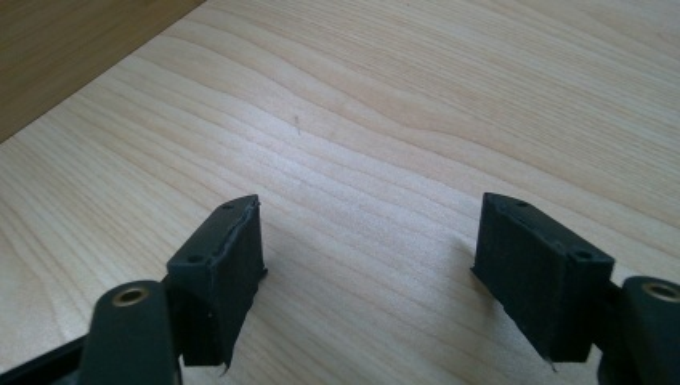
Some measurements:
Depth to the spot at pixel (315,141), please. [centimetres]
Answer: 13.0 cm, roughly.
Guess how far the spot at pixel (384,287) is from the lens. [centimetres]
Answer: Looks like 10.2 cm.
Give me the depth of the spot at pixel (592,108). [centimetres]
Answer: It's about 13.7 cm away.
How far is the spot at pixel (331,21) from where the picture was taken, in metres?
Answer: It's roughly 0.166 m from the lens.
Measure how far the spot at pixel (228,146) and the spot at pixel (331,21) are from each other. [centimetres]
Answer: ~8.4 cm
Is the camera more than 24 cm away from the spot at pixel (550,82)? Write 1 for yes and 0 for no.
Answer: 0
